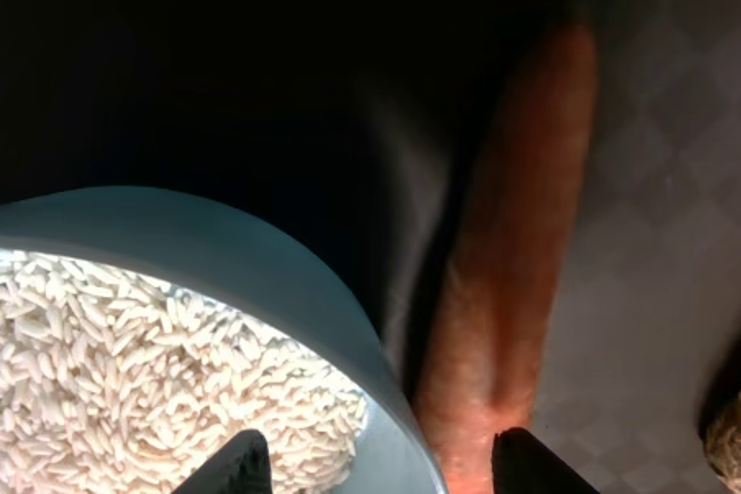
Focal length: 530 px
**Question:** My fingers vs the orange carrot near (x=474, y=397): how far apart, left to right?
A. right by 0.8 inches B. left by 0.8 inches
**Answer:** A

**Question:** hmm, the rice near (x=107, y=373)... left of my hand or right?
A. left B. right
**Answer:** A

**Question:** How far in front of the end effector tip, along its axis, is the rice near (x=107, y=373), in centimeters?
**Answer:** 2.0 centimeters

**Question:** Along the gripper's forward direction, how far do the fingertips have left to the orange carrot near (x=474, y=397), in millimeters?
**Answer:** 16 millimeters

